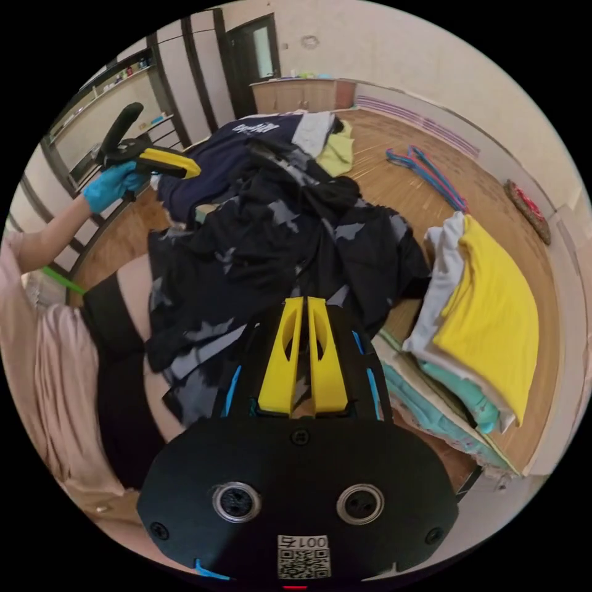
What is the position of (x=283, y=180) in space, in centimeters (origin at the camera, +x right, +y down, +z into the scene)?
(-2.6, -23.6, 29.2)

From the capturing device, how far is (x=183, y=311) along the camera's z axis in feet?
0.78

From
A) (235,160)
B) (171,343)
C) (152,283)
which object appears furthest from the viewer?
(235,160)

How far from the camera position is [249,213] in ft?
0.92

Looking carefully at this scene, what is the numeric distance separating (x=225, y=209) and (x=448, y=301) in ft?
1.23

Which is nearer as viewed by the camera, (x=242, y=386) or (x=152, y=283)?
(x=242, y=386)

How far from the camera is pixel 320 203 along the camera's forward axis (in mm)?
282

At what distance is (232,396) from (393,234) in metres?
0.27

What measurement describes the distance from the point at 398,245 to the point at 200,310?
312 mm

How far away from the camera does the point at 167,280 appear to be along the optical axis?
0.25 m

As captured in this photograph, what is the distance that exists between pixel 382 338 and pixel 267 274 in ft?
0.64

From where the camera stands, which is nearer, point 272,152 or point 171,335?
point 171,335

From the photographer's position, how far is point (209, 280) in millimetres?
258

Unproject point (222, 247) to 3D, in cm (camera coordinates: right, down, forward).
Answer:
(-12.6, -9.0, 26.9)

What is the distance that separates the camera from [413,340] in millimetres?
171

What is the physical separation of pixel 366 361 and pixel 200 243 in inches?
12.66

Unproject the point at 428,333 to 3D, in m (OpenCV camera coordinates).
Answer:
(0.149, 0.036, 0.160)

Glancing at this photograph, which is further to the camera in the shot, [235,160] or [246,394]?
[235,160]

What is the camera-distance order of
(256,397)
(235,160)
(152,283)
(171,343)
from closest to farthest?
(256,397) → (171,343) → (152,283) → (235,160)

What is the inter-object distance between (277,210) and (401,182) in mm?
412

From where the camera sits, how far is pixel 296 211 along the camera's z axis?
28.9cm

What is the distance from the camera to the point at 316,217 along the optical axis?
0.28 meters

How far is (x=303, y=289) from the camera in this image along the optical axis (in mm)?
237
